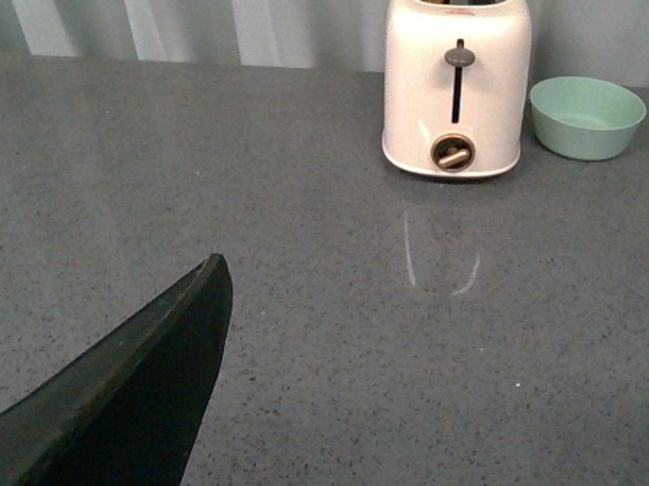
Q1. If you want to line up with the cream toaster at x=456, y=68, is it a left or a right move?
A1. right

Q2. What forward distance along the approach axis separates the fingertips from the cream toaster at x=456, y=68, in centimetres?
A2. 36.9 centimetres

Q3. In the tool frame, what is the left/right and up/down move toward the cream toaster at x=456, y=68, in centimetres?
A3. right 3.4 centimetres and down 10.5 centimetres

